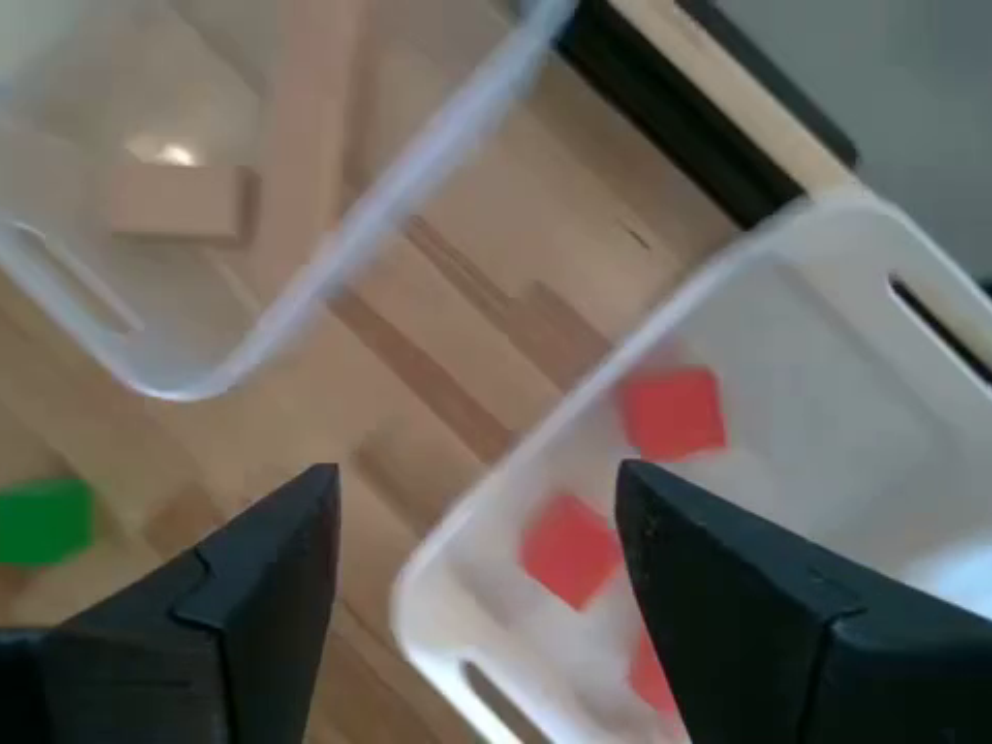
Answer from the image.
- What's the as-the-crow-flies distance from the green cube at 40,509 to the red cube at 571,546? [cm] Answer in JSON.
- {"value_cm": 21.5}
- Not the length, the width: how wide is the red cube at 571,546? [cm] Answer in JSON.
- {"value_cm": 3.4}
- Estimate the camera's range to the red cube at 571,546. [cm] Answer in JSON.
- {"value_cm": 25.5}
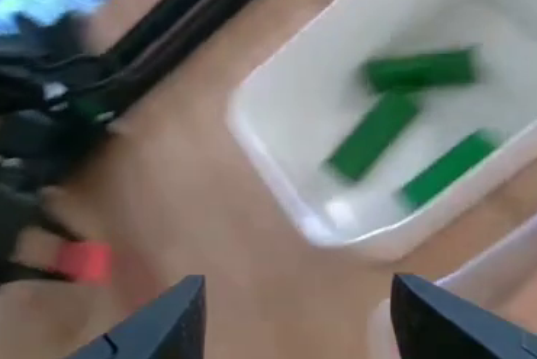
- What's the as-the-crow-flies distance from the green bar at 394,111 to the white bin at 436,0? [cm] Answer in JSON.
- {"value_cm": 9.2}
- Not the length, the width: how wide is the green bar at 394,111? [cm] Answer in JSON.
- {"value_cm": 2.5}
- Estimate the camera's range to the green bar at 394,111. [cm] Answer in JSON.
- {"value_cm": 32.4}
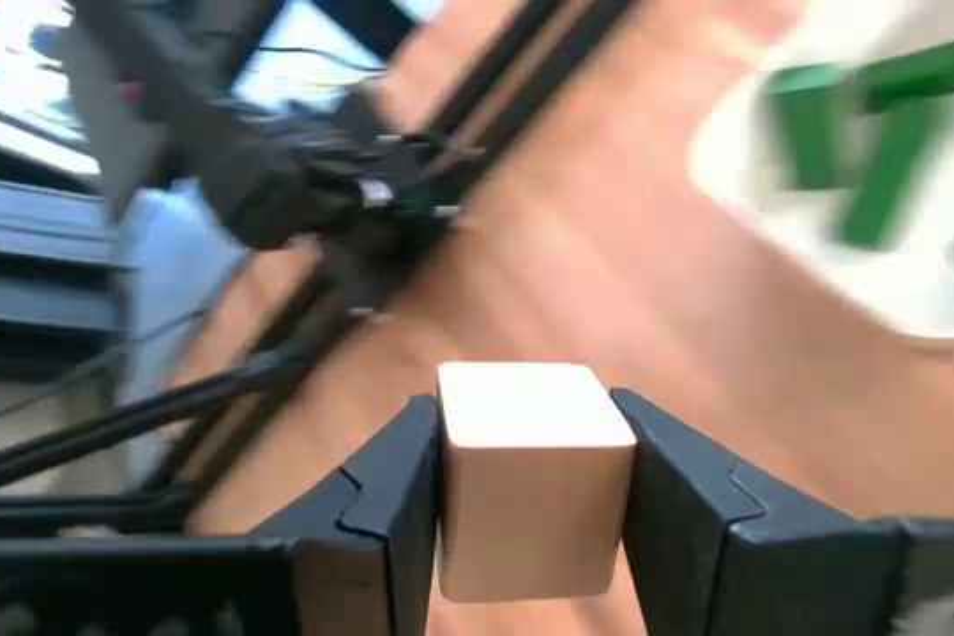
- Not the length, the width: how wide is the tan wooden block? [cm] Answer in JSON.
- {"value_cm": 2.8}
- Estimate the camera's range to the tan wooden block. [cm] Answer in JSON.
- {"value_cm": 8.2}
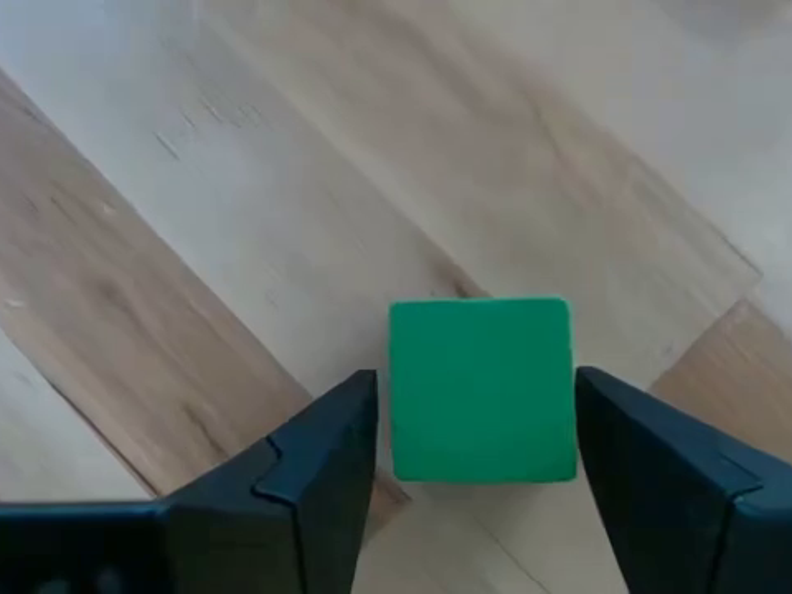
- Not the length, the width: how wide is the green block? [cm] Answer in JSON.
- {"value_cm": 3.2}
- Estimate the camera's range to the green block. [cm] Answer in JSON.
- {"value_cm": 9.6}
